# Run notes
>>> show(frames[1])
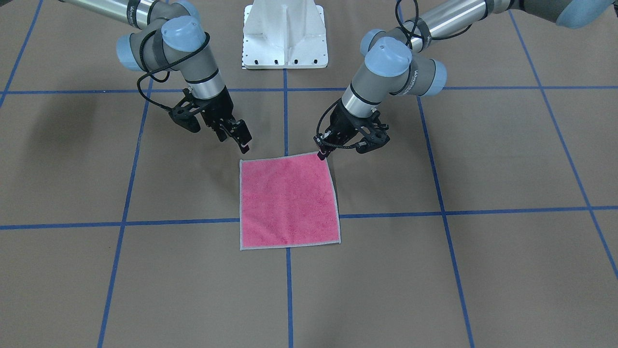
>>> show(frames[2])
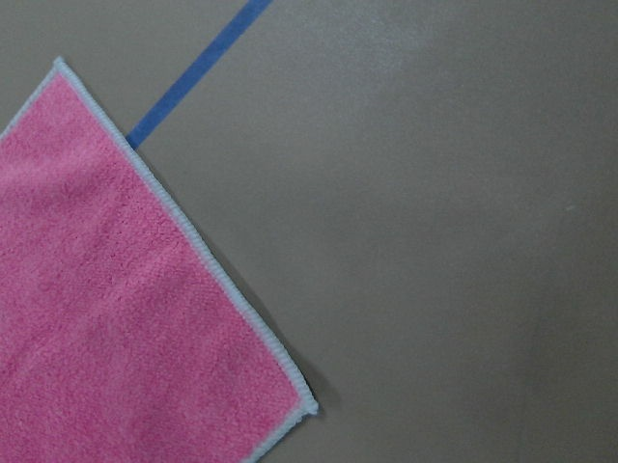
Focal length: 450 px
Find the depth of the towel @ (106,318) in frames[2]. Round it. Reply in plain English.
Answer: The range from the camera to the towel @ (106,318) in frames[2] is 23 cm.
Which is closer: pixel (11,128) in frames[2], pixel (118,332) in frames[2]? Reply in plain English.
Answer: Looking at pixel (11,128) in frames[2] and pixel (118,332) in frames[2], what sits nearer the lens is pixel (118,332) in frames[2].
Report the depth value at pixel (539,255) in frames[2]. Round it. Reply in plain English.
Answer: The camera sees pixel (539,255) in frames[2] at a depth of 17 cm.
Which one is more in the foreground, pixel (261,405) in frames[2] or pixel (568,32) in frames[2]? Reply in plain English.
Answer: Comparing pixel (261,405) in frames[2] and pixel (568,32) in frames[2], the smaller distance from the camera belongs to pixel (568,32) in frames[2].
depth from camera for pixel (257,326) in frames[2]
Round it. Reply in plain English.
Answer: The distance between the camera and pixel (257,326) in frames[2] comes out to 20 cm.
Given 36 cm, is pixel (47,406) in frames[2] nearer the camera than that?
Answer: Yep
